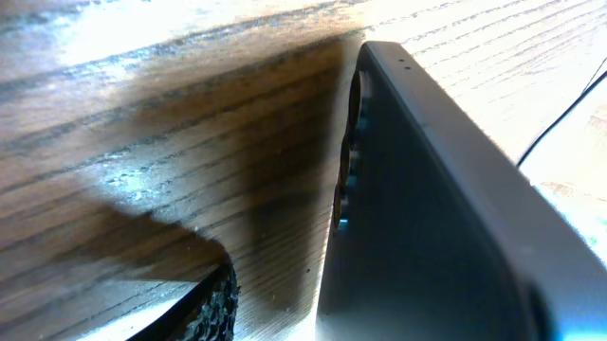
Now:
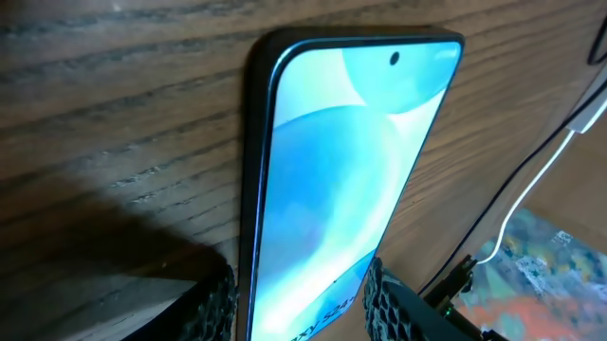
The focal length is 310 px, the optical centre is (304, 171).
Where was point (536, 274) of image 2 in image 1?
hidden
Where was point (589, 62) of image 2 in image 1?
out of view
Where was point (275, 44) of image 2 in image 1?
moved
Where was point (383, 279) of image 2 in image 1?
on the gripper
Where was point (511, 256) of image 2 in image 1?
hidden
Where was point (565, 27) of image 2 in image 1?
out of view
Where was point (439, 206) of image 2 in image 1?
hidden
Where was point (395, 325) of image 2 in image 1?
on the gripper
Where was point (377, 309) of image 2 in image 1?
on the gripper
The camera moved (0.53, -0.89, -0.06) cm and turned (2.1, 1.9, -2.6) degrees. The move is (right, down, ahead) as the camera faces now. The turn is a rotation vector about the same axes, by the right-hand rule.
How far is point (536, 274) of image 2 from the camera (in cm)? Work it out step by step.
Match in image 1: hidden, so can't triangulate
Depth by eye: about 88.8 cm
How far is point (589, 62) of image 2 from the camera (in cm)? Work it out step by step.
Match in image 1: out of view, so can't triangulate
Depth by eye: about 29.8 cm
